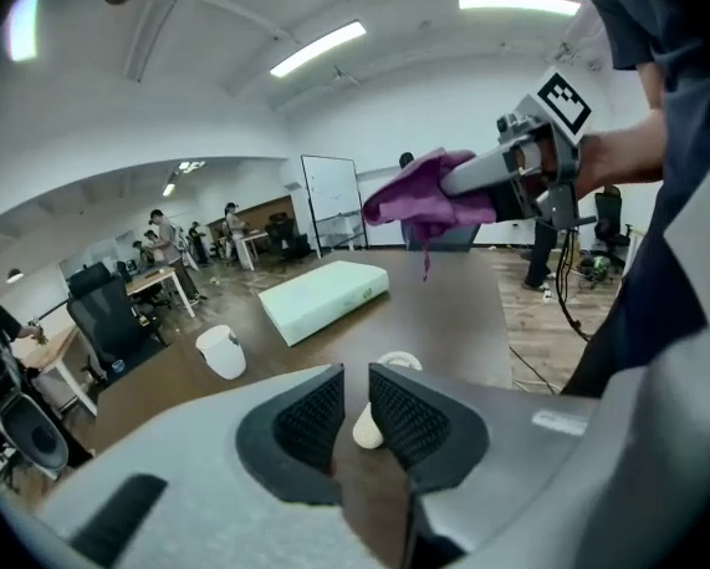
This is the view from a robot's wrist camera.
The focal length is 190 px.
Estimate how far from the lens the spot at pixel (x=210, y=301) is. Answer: 2.54 meters
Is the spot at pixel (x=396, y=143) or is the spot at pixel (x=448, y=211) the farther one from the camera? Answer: the spot at pixel (x=396, y=143)
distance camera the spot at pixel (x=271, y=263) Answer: 3.89 meters
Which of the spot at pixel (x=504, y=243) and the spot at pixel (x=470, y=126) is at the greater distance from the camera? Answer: the spot at pixel (x=504, y=243)
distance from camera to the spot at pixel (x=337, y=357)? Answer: 0.35 meters
